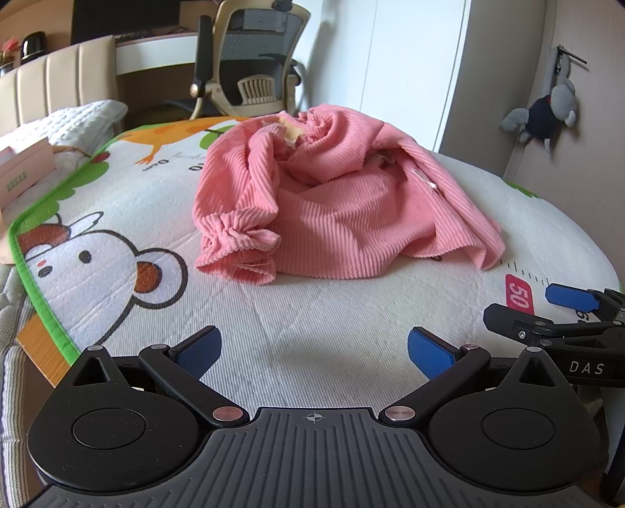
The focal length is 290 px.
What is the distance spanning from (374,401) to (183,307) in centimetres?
13.8

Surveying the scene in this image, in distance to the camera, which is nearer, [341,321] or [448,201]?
[341,321]

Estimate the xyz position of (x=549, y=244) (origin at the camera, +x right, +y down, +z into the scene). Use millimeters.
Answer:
(325, -18, 307)

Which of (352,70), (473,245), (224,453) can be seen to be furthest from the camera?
(352,70)

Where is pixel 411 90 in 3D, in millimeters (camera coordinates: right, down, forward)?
(307, -522, 775)

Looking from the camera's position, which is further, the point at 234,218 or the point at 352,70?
the point at 352,70

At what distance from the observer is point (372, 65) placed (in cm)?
87.5

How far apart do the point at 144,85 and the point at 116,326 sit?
166.4 cm

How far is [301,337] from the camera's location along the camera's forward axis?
0.592ft

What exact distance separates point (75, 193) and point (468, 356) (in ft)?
1.55

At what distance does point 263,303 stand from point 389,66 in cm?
95.7

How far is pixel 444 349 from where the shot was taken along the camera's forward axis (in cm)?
9.8

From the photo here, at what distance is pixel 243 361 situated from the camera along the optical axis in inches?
6.37

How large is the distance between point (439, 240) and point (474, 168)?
0.32 metres

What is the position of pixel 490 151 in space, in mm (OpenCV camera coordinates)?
(666, -398, 905)

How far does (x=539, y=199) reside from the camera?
42.4cm

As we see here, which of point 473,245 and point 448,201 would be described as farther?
point 448,201

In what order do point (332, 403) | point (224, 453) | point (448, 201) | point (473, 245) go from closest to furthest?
point (224, 453), point (332, 403), point (473, 245), point (448, 201)

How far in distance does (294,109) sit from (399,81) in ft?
1.82

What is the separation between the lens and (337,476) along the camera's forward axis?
0.04m

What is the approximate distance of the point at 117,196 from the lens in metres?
0.30

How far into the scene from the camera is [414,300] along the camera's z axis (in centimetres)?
21.4

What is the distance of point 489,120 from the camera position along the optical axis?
0.80 metres
